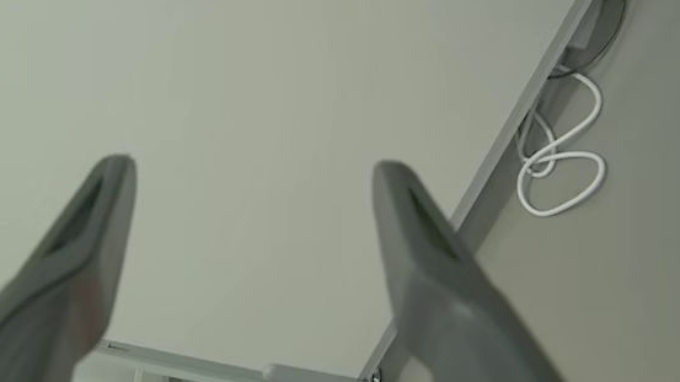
<question>Which has more distance from the camera: pixel <161, 273> or pixel <588, 278>?
A. pixel <161, 273>
B. pixel <588, 278></question>
<answer>A</answer>
<question>Let me know the depth of pixel <439, 155>.
A. 139 cm
B. 86 cm</question>
<answer>B</answer>
<question>Tell me if pixel <239, 262> is farther away than pixel <38, 73>.
A. No
B. Yes</question>
<answer>B</answer>
<question>What's the straight distance from pixel <617, 251> over to pixel <38, 73>?
A. 72 cm
B. 45 cm</question>
<answer>A</answer>
<question>So which is further, pixel <617, 251> or pixel <355, 233>?
A. pixel <355, 233>
B. pixel <617, 251></question>
<answer>A</answer>
